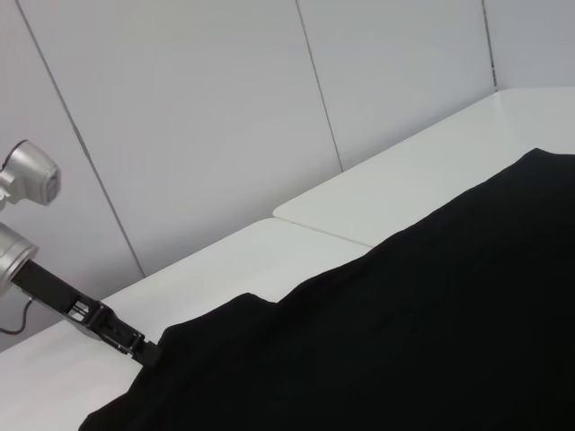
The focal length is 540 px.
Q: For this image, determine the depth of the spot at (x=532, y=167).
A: ~699 mm
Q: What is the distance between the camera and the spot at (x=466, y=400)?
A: ~380 mm
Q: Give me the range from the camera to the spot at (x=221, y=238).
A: ~887 mm
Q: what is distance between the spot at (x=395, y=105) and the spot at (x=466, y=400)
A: ~690 mm
